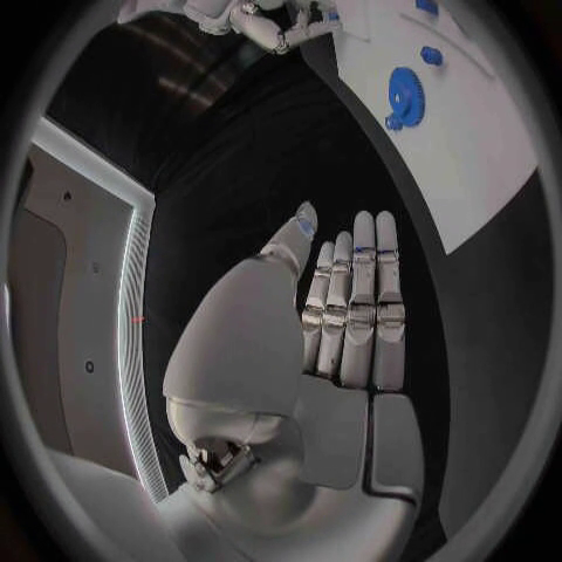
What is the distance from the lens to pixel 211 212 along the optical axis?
2.755ft

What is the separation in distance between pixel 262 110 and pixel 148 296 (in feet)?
4.744

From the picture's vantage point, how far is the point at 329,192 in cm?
58.7

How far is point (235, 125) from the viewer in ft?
2.947

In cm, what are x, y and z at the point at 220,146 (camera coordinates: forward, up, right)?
(91.9, 75.8, -44.2)

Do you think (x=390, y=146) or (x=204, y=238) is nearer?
(x=390, y=146)

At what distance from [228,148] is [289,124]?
1.392 feet

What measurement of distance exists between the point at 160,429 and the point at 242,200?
59.52 inches

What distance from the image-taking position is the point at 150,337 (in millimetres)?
983

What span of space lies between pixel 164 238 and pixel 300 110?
1.204 meters

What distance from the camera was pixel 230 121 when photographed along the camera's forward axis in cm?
94.0

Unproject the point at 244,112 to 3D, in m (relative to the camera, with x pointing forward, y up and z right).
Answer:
(0.894, 0.983, -0.289)

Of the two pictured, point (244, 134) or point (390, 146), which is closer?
point (390, 146)

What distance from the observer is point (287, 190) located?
0.666 metres

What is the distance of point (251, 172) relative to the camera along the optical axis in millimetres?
765

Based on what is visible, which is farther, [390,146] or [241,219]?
[241,219]

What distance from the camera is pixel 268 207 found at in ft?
2.267

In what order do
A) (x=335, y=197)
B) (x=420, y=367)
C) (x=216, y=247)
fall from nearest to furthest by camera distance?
(x=420, y=367), (x=335, y=197), (x=216, y=247)

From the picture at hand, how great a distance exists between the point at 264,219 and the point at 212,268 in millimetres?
336

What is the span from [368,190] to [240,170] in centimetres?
66.7

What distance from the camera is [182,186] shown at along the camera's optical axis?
41.11 inches

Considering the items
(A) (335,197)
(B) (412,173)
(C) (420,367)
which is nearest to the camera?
(B) (412,173)

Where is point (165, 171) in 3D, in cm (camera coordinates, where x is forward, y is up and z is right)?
(113.9, 84.4, -112.7)
